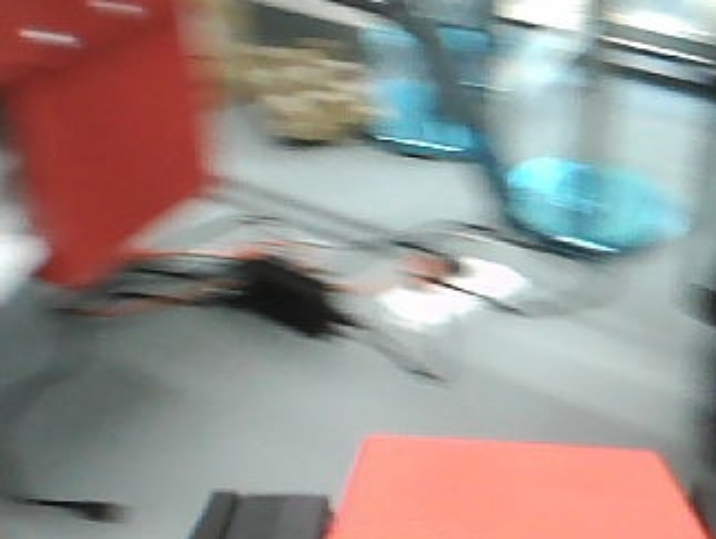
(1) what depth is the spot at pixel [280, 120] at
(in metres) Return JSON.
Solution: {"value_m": 2.28}
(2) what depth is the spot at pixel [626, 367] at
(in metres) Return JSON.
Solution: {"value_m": 1.63}
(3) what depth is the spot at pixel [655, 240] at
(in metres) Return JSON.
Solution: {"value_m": 1.91}
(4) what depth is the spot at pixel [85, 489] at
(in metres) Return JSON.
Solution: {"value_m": 1.46}
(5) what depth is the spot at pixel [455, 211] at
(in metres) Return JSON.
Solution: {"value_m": 2.00}
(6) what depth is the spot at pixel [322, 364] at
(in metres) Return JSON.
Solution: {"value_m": 1.65}
